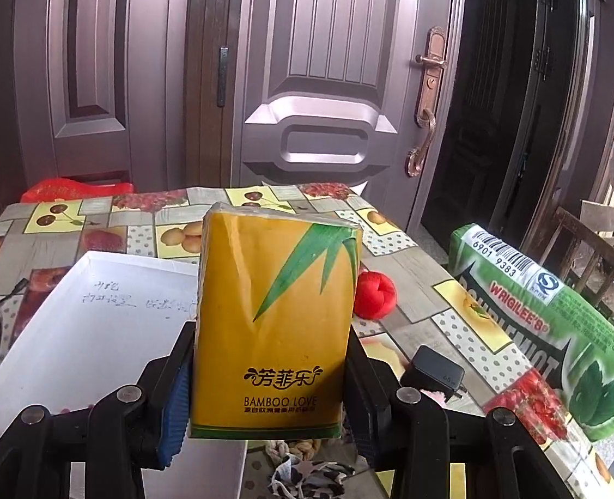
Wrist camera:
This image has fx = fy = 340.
The z-distance from the camera to the spot at pixel column 147, row 215 is 57.0 cm.
Relative to the camera, the spot at pixel column 415, row 264 sits at a depth of 58.3 cm.
The spot at pixel column 326, row 452 has a depth from the camera of 27.5 cm.
